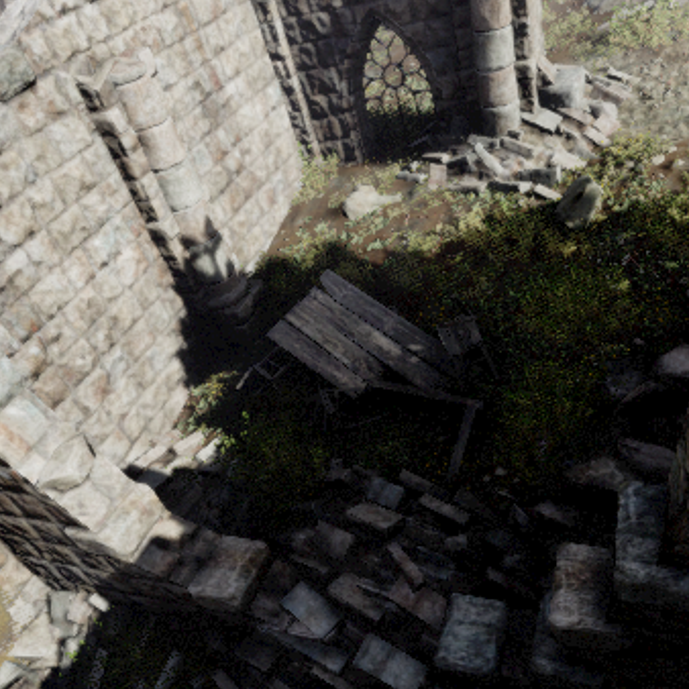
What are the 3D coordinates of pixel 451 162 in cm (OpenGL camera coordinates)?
(211, 345, -1285)

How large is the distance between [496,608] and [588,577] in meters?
1.75

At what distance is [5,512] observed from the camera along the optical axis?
295 inches

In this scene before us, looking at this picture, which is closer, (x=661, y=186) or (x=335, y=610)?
(x=335, y=610)

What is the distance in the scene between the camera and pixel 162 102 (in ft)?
32.7

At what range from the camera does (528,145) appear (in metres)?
12.2

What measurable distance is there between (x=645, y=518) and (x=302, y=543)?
15.6ft

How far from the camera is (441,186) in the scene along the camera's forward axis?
12.9 m

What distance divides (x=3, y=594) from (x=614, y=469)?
756cm

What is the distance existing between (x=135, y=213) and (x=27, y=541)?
4971 mm

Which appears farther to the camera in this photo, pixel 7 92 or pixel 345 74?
pixel 345 74

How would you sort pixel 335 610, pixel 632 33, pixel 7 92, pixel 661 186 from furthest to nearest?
pixel 632 33 → pixel 661 186 → pixel 7 92 → pixel 335 610

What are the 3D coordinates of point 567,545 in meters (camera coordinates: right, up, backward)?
(1.98, -1.78, -5.48)

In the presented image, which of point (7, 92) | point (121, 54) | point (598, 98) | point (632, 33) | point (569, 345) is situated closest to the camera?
point (7, 92)

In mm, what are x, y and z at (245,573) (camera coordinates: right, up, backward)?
(-1102, -2620, -7260)

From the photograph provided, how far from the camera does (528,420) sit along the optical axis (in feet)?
25.8

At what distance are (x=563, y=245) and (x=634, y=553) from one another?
22.9ft

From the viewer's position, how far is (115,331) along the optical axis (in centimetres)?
991

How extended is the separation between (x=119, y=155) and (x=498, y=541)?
293 inches

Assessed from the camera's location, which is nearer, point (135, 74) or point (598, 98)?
point (135, 74)

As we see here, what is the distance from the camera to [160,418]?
10780mm

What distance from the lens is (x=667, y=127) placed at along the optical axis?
11.7m

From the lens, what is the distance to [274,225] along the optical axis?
13.8 metres
